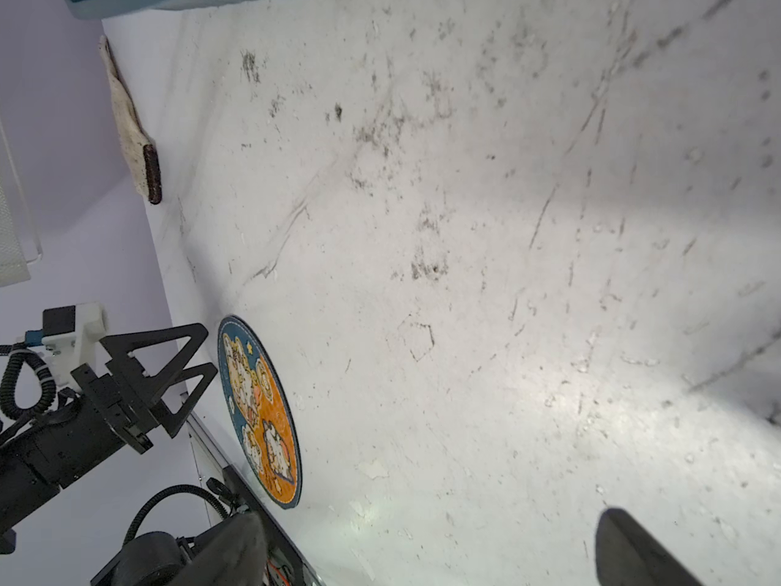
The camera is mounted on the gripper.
- the blue-and-orange coaster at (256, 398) forward distance from tips along the gripper's axis: 244 mm.
- left or right from the jaws to the blue-and-orange coaster: Left.
